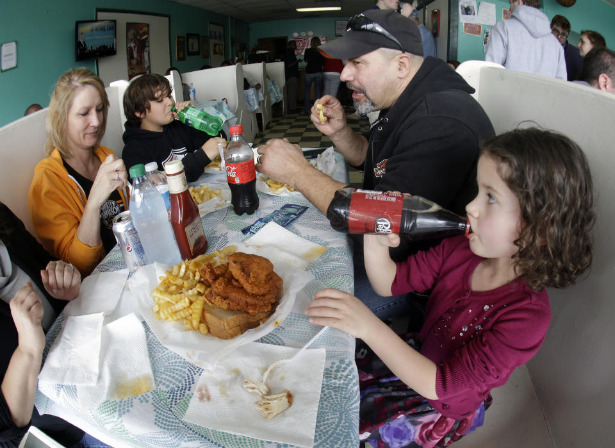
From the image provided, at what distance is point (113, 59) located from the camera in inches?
243

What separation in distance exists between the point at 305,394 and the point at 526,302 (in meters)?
0.54

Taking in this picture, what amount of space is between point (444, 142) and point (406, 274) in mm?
408

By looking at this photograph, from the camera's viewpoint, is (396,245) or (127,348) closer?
(127,348)

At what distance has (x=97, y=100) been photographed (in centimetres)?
169

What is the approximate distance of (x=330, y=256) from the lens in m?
1.08

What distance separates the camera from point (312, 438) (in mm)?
594

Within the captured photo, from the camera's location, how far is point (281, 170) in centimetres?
142

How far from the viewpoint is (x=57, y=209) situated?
135 centimetres

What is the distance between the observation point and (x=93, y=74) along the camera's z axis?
1.76 m

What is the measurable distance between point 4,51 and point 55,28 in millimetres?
1149

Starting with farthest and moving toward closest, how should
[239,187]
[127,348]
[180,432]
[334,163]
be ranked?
1. [334,163]
2. [239,187]
3. [127,348]
4. [180,432]

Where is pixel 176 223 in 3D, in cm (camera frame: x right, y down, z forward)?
(-37, 0, 101)

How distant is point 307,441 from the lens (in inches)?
23.3

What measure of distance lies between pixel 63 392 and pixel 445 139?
3.68ft

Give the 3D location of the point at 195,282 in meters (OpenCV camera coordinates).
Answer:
(-0.27, 0.14, 0.88)

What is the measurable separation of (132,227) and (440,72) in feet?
3.79

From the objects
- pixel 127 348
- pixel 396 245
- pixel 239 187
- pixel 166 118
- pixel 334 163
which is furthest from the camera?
pixel 166 118

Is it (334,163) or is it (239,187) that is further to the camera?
(334,163)

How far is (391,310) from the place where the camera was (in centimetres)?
140

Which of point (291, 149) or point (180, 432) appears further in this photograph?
point (291, 149)

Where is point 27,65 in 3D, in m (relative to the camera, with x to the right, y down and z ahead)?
(-3.38, -1.92, 4.37)

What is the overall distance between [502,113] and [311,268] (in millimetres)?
1209
